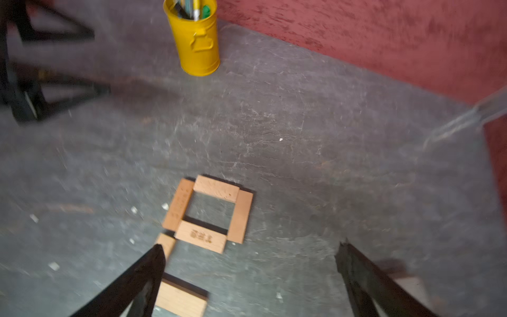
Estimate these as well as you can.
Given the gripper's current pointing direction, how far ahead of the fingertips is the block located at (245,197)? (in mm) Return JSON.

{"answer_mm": 175}

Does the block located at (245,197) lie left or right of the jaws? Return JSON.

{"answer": "left"}

